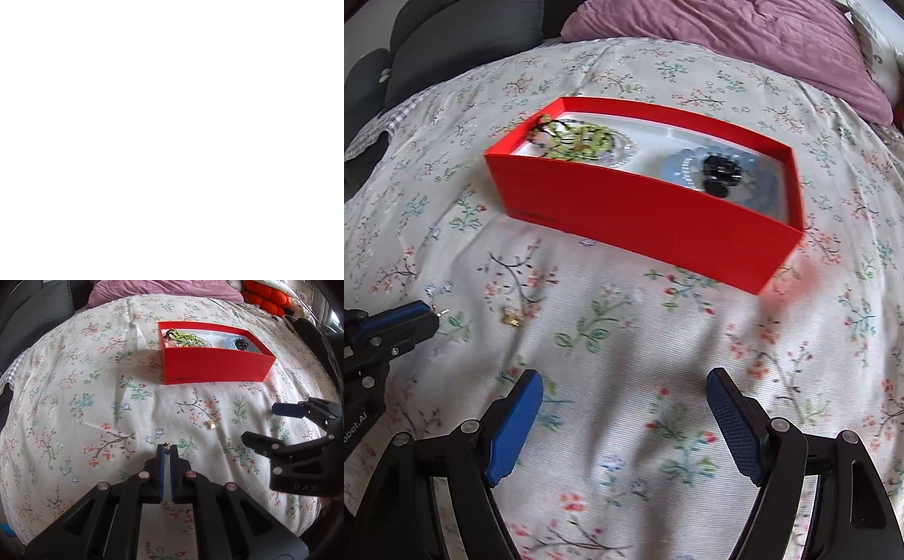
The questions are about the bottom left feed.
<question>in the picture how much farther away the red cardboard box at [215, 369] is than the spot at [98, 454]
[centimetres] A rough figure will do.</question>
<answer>4 cm</answer>
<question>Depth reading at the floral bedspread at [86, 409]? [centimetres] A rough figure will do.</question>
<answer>15 cm</answer>
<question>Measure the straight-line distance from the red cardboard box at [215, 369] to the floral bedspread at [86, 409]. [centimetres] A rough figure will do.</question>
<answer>18 cm</answer>
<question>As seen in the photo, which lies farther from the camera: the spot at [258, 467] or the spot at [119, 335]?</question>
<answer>The spot at [119, 335]</answer>
